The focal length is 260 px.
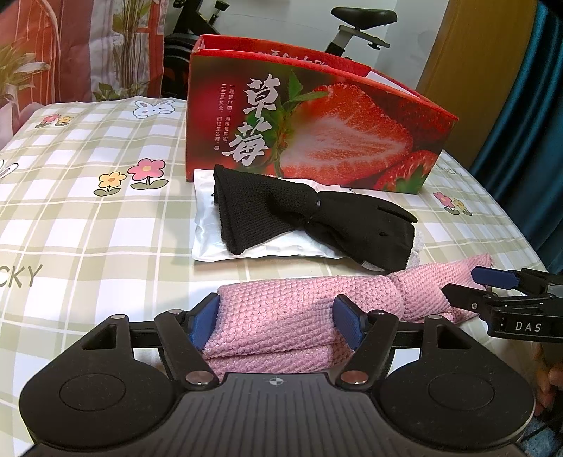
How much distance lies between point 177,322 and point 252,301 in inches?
2.24

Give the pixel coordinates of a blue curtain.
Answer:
(521, 158)

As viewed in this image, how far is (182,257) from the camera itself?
18.6 centimetres

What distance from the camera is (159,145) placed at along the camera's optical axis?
0.285 m

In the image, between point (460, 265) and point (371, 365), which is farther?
point (460, 265)

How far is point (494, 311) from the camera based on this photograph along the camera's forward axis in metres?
0.139

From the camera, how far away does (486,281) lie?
0.199m

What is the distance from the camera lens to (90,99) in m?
0.486

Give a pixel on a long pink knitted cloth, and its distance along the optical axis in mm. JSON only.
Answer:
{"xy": [299, 306], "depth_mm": 145}

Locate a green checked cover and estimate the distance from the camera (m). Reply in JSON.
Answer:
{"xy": [88, 229], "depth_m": 0.181}

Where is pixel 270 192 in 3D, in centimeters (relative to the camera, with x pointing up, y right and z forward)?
(3.3, -0.5, 18.7)

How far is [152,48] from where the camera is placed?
0.648 m

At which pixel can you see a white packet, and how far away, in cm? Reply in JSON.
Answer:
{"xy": [208, 225], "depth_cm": 19.7}

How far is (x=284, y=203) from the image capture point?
19.0cm

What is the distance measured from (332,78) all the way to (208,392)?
23.5cm

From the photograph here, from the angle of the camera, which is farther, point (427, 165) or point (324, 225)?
point (427, 165)

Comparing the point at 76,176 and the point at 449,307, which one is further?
the point at 76,176

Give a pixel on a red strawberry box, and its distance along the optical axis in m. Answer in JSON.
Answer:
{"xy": [317, 134], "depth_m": 0.236}

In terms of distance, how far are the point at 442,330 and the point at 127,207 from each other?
0.241 meters

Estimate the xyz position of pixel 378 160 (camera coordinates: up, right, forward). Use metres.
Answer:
(0.088, 0.115, 0.275)

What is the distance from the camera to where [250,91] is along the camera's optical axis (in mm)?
193

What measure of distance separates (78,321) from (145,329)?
0.093m
